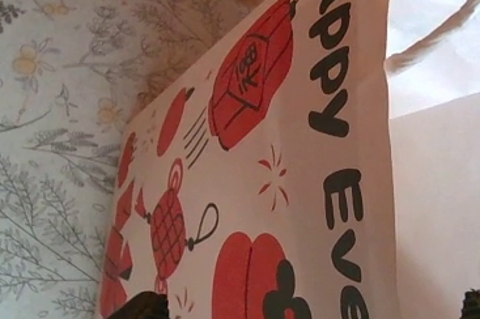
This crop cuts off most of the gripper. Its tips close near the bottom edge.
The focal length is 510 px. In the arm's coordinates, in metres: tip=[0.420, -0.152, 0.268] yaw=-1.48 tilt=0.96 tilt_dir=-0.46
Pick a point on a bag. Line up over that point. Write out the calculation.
Bag: at (305, 198)
Where the gripper would land: (55, 307)
Gap right in the picture ≈ 0.017 m
Gap up in the picture ≈ 0.028 m
Picture right, in the arm's axes = (cos(yaw), sin(yaw)) = (cos(-1.48), sin(-1.48)) = (0.091, -0.996)
Picture up, in the arm's axes = (-sin(yaw), cos(yaw)) = (0.996, 0.091)
Move = gap right · picture right + gap up · picture up = 0.017 · (0.091, -0.996) + 0.028 · (0.996, 0.091) = (0.029, -0.014) m
Goal = tip + move = (0.420, -0.152) + (0.029, -0.014) = (0.449, -0.166) m
Length of the move = √(0.029² + (-0.014)²) = 0.032 m
Lined up already (within 0.02 m)? 0.032 ≥ 0.02, so no
